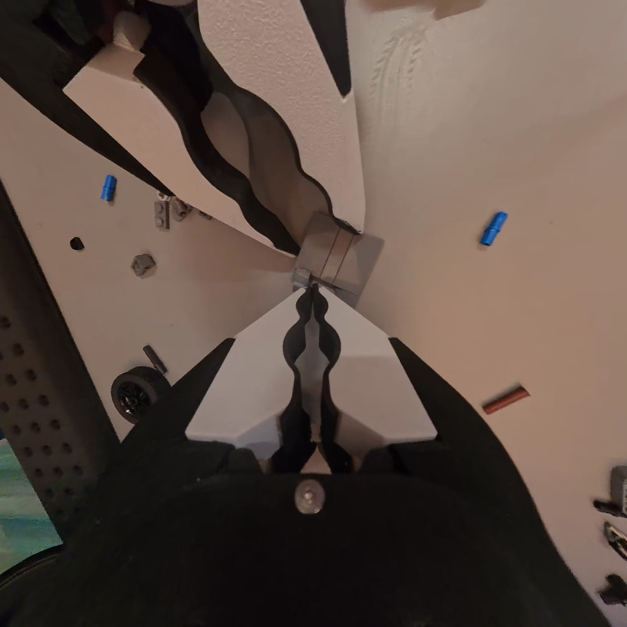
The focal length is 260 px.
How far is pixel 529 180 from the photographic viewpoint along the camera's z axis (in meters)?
0.122

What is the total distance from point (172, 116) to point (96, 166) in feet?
0.441

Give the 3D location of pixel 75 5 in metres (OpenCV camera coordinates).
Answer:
(-0.056, -0.072, 0.062)

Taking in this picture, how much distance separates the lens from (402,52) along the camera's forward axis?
4.80 inches

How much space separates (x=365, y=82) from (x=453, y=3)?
0.043 metres

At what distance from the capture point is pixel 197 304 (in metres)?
0.178

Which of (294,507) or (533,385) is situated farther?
(533,385)

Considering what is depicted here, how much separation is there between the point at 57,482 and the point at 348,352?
30.0 cm

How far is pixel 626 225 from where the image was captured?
11.8 cm

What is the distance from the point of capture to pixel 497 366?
0.472ft

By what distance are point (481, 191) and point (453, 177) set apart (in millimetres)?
15

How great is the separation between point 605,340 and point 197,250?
0.743 feet

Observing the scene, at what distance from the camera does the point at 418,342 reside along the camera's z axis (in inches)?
5.94

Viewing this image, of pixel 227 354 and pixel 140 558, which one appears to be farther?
pixel 227 354

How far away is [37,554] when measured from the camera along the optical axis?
0.549 ft

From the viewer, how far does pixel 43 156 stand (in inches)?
6.97

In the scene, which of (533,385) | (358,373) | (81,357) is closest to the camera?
(358,373)

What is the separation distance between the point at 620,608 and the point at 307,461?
204 mm

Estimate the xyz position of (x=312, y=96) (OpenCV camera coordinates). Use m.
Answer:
(0.000, -0.063, 0.077)

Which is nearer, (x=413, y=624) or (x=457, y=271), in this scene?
(x=413, y=624)

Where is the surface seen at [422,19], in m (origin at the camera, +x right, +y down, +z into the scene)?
(0.048, -0.130, 0.118)

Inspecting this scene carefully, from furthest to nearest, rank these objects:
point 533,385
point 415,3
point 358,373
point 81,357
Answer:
point 81,357, point 533,385, point 415,3, point 358,373

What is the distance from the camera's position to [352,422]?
0.068 metres
